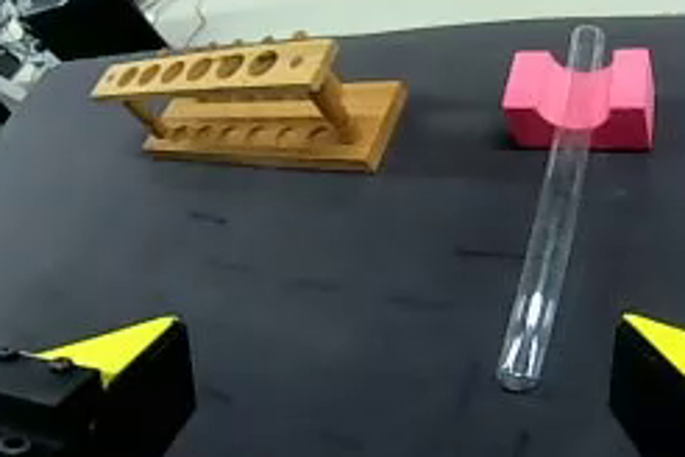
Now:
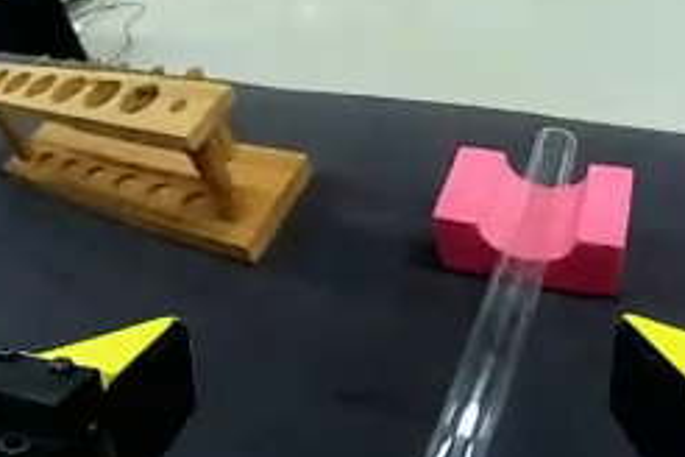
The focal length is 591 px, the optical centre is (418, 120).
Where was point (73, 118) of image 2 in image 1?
[208, 91]
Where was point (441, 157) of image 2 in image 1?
[503, 63]
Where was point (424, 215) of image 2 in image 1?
[498, 109]
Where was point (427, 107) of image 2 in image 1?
[486, 26]
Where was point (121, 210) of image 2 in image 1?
[255, 156]
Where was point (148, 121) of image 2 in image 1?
[275, 78]
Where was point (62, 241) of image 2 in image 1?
[211, 192]
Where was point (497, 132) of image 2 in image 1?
[543, 36]
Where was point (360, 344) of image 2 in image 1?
[464, 214]
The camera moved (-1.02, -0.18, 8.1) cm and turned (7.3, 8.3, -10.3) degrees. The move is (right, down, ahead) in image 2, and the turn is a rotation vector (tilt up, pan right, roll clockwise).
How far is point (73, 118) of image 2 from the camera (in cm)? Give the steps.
Same point in image 1: (208, 91)
Lens distortion: too large to triangulate
Estimated depth ≈ 25.9 cm
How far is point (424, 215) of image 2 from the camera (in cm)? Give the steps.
Same point in image 1: (498, 109)
Lens distortion: small
With the camera's turn undone = (498, 109) rotated by (-7.3, -8.3, 10.3) degrees = (406, 191)
Disparity in y = 191 - 215 = -24 px
Pixels from centre = 191 - 120 = 71 px
Depth = (focal length * move down - pixels from centre * move ahead) / disparity = (591 * (-0.18) - 71 * 8.1) / (-24) = (-106.38 - 575.1) / (-24) = -681.48 / (-24) = 28.4 cm
